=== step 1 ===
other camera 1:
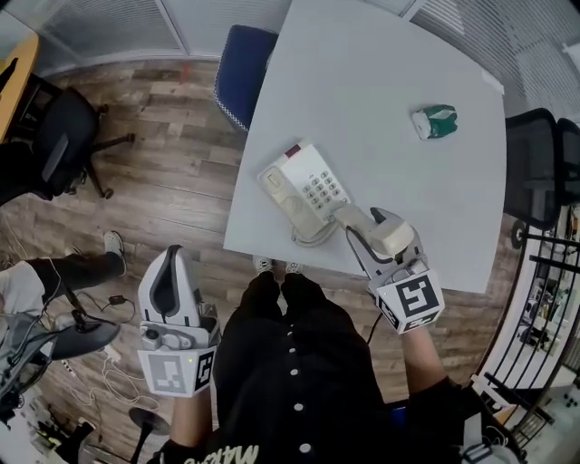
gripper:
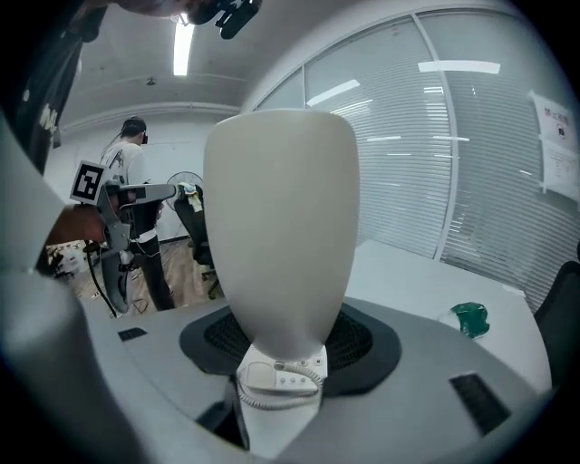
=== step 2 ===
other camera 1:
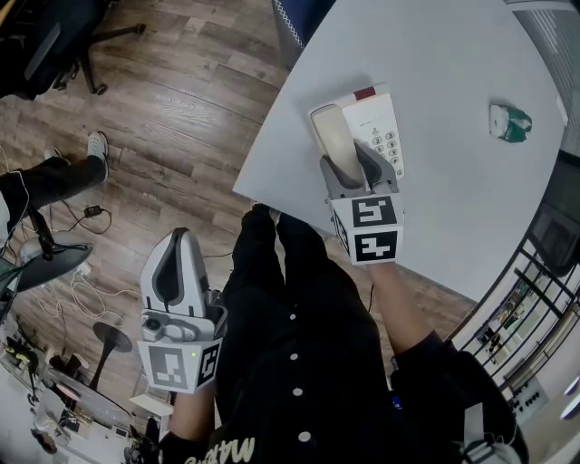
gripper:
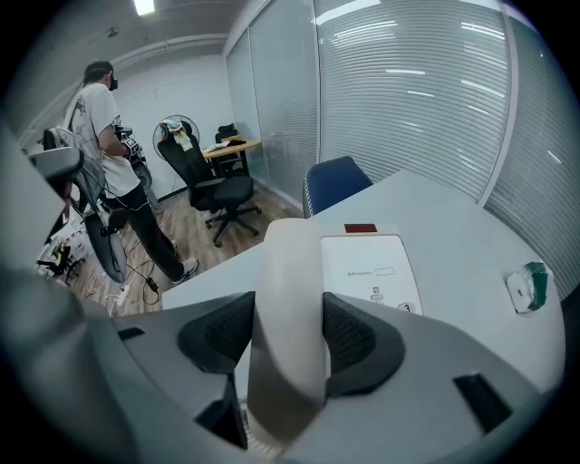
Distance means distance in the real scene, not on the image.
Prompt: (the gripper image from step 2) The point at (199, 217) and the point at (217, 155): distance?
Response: It's about 97.6 centimeters.

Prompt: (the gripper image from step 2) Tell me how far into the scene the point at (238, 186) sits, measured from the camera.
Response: About 124.1 centimeters from the camera.

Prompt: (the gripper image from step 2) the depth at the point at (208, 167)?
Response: The camera is 117.2 centimeters from the point at (208, 167).

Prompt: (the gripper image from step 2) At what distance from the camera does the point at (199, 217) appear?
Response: The depth is 179.4 centimeters.

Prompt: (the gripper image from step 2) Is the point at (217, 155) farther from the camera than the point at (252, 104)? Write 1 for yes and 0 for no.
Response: 0

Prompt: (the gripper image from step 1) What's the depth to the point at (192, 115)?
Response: It's about 230.8 centimeters away.

